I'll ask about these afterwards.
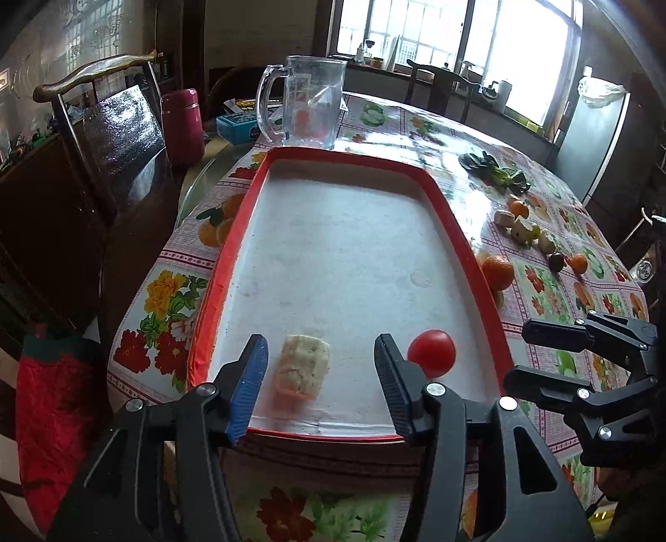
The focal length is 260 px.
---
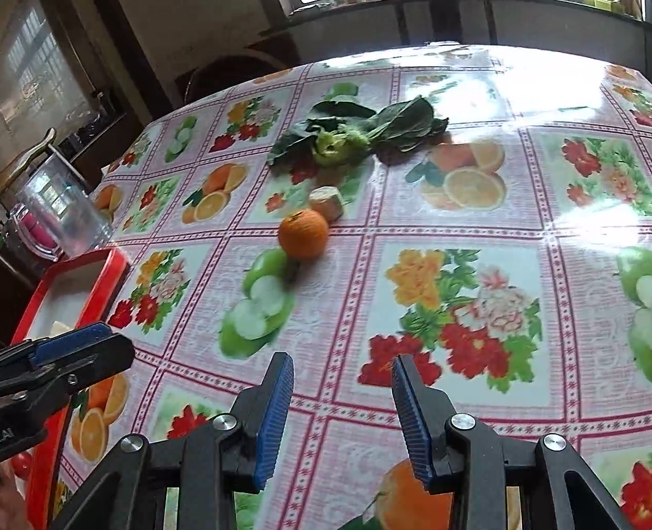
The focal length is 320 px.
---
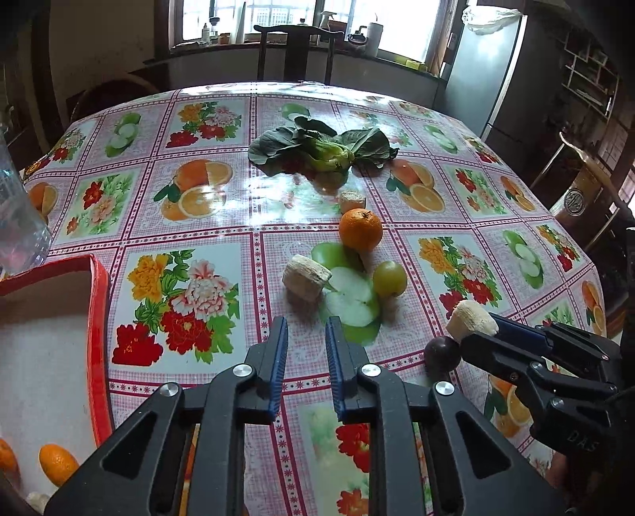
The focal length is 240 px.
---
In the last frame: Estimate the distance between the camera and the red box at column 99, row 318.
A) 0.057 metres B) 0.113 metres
B
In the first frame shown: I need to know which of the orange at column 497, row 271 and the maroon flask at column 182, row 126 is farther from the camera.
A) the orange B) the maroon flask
B
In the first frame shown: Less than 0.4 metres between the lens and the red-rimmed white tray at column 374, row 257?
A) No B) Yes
B
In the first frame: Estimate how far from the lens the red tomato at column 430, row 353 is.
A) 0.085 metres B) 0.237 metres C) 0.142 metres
C
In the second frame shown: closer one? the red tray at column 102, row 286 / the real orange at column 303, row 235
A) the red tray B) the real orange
B
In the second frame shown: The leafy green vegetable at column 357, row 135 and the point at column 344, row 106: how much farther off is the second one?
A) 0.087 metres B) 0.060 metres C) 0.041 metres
C
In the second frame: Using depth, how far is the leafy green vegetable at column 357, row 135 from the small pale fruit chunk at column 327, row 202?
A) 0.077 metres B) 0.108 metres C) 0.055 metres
A
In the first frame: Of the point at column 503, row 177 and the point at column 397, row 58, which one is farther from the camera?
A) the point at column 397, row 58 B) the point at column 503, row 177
A
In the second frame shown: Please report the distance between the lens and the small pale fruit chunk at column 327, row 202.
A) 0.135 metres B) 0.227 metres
B
